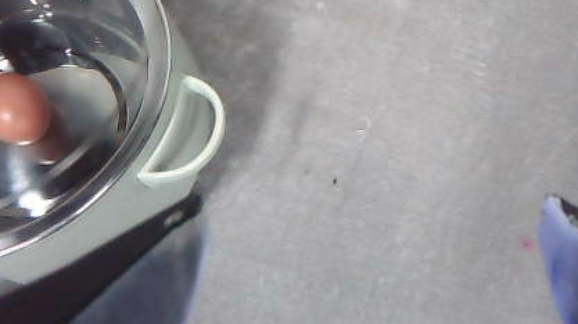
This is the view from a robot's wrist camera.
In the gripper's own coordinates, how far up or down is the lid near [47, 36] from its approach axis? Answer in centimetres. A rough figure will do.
In gripper coordinates, the vertical correction needed to align with the lid near [47, 36] is 7 centimetres down.
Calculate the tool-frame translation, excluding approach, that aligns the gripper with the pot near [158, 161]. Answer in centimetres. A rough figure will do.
The sideways and vertical offset from the gripper's axis to the pot near [158, 161] is 13 centimetres left and 11 centimetres down.
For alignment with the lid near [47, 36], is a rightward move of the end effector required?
no
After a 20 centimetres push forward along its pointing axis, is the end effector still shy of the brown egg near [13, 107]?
yes
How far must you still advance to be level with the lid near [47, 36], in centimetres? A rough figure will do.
The lid near [47, 36]: 35 centimetres.
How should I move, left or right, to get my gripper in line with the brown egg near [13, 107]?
Confirmed: left.
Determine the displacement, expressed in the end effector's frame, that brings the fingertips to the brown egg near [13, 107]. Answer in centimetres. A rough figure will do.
You'd move 24 centimetres left, 9 centimetres down and 27 centimetres forward.
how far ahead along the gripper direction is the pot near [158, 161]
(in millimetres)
Around 223 millimetres forward.
